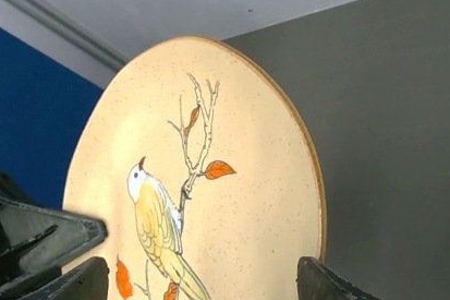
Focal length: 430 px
Projected onto the approach axis, the distance from the fingertips to the tan plate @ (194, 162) comes to 8.0 cm.
